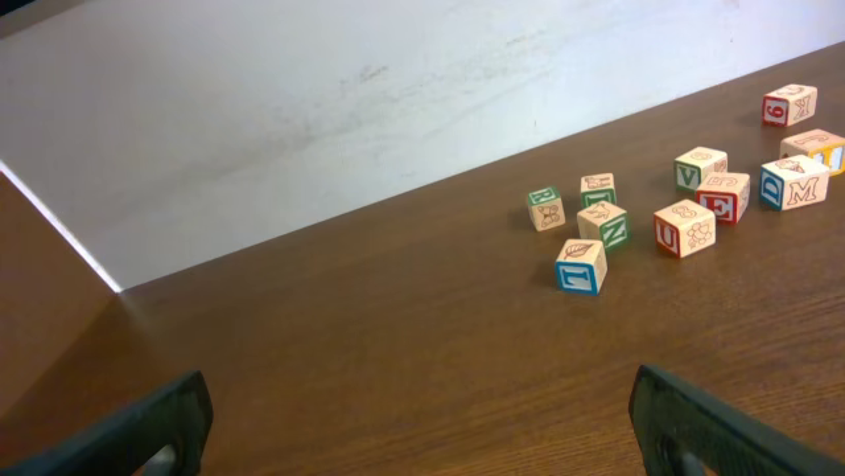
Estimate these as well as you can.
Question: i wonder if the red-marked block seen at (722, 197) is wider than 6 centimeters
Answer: No

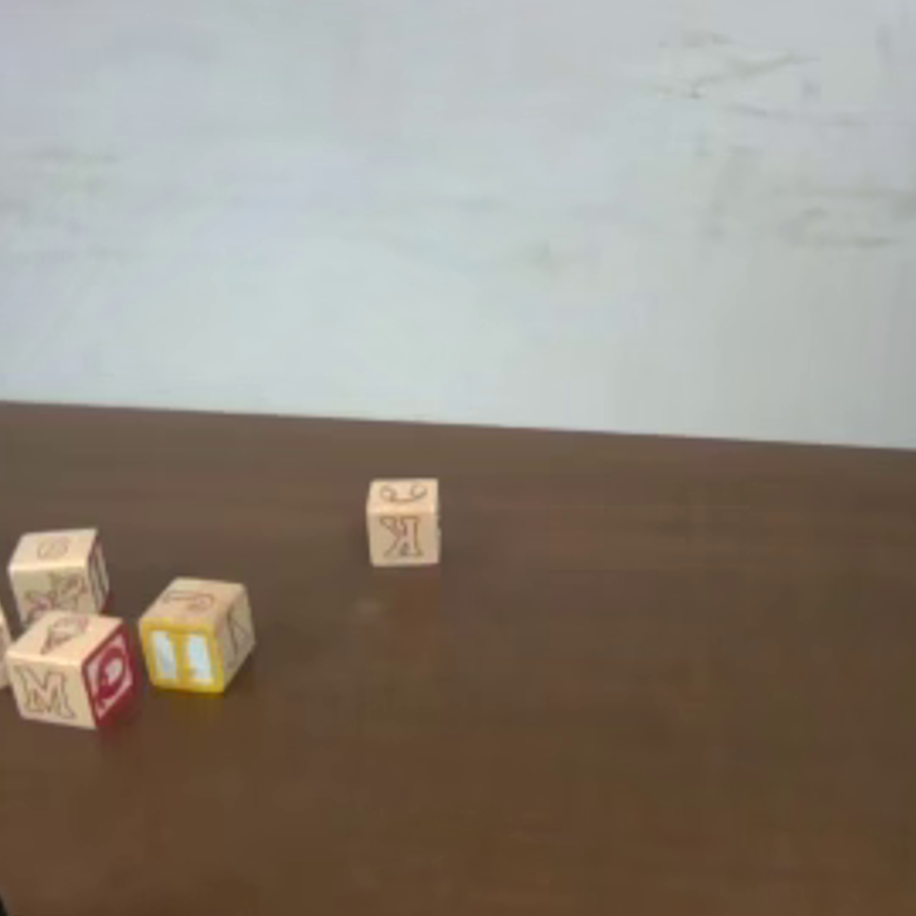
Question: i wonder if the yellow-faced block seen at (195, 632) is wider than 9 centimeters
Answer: No

